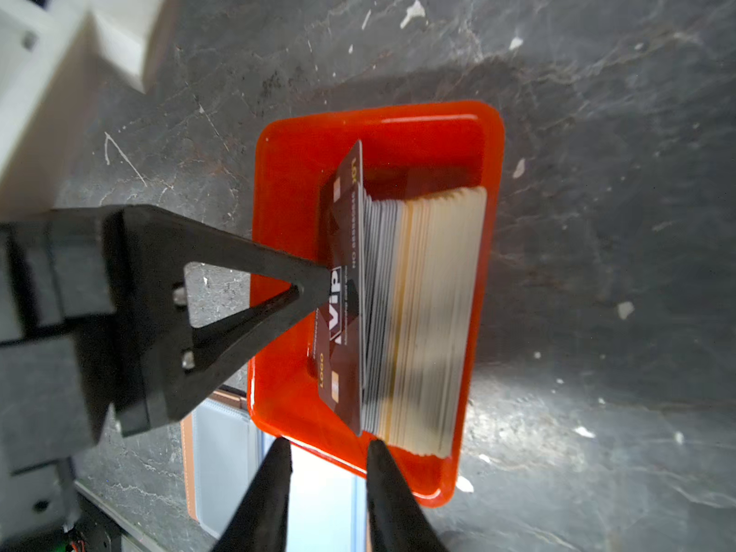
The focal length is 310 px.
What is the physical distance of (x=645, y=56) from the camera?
0.388 ft

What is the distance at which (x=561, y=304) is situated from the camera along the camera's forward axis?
0.13m

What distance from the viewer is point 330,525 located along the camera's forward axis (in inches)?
6.84

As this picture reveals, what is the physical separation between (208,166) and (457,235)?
172 millimetres

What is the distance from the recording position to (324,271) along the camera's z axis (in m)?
0.13

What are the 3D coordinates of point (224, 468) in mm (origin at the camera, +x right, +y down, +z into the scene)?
(-98, 122, 198)

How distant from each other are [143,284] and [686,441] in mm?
188

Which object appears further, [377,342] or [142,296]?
[377,342]

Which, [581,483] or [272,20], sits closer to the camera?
[581,483]

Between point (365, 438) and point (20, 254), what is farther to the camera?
point (365, 438)

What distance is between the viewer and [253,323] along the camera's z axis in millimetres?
121

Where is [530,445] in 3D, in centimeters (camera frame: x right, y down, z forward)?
(6.8, 6.8, 14.1)

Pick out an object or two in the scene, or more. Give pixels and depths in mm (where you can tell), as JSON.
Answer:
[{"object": "orange-red tray", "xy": [384, 114]}, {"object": "credit cards", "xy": [423, 311], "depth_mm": 108}]

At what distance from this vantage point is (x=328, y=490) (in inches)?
6.77

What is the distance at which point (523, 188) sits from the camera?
134 mm

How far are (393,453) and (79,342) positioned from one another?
11.2 cm

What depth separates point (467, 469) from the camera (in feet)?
0.50

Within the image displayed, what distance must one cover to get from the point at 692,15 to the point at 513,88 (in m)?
0.05
